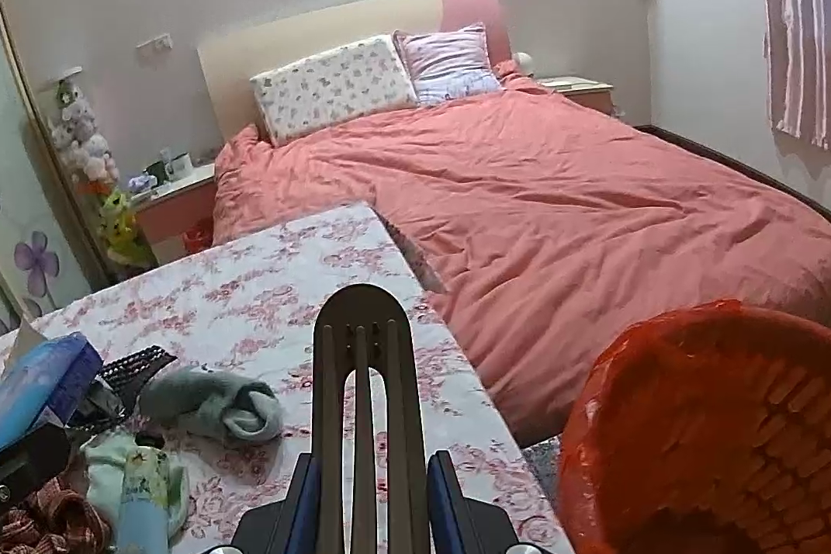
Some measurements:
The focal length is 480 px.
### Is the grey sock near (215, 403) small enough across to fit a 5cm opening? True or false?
True

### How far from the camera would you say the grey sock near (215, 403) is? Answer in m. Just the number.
0.255

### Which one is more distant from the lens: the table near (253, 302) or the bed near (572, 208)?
bed

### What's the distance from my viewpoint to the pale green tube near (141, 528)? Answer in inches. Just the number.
8.0

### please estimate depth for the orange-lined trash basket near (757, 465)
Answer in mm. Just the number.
307

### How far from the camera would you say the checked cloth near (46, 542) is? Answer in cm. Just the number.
19.4

